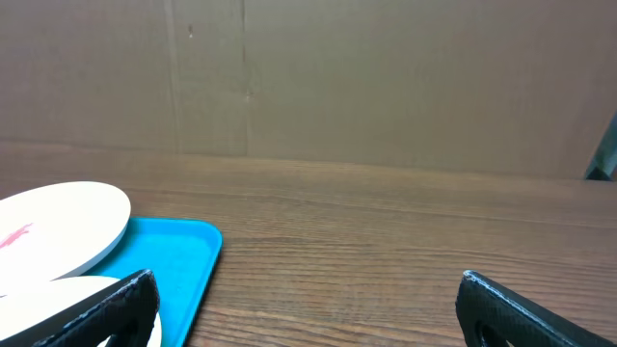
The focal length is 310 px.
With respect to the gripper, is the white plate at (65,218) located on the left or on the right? Left, judging by the image.
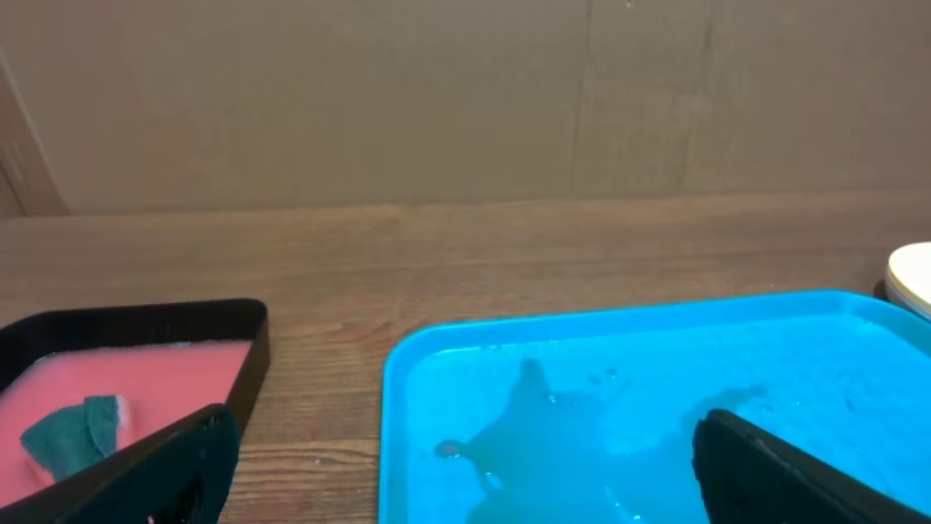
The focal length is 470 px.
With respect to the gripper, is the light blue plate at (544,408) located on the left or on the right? Right, judging by the image.
